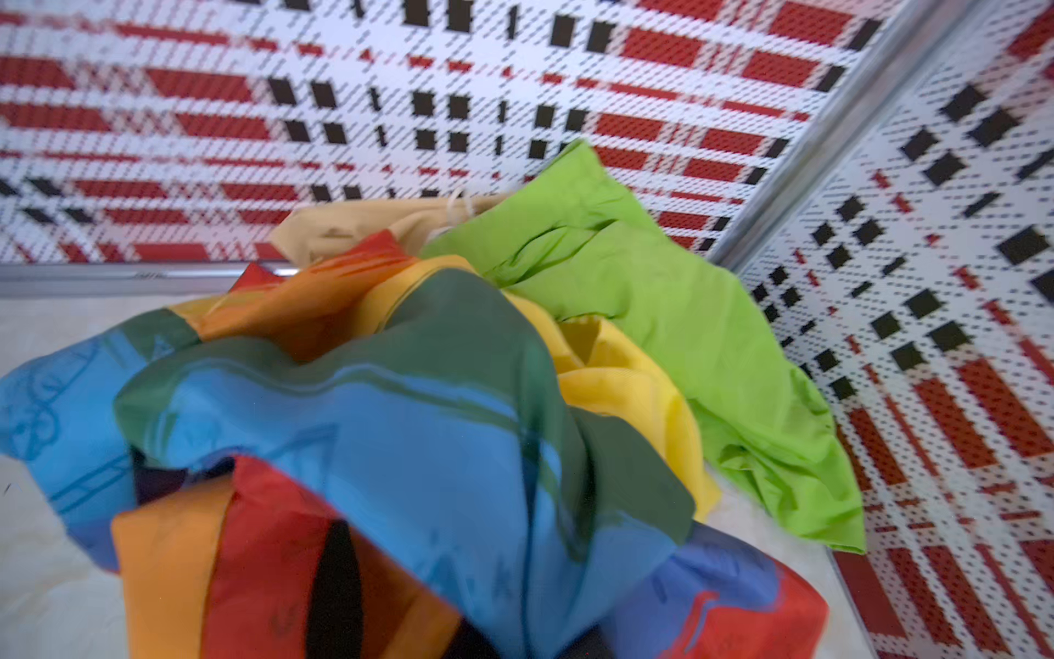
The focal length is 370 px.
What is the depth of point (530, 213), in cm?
36.4
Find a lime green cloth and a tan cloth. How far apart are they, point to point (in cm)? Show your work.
Lime green cloth: at (568, 243), depth ~ 36.6 cm
Tan cloth: at (320, 232), depth ~ 39.4 cm
Difference in the image plane ~ 26.4 cm
Depth difference = 39.4 - 36.6 = 2.8 cm
Distance = sqrt(difference in the image plane**2 + depth difference**2) = sqrt(26.4**2 + 2.8**2) = 26.5 cm
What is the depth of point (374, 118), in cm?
32.7
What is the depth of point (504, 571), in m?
0.06
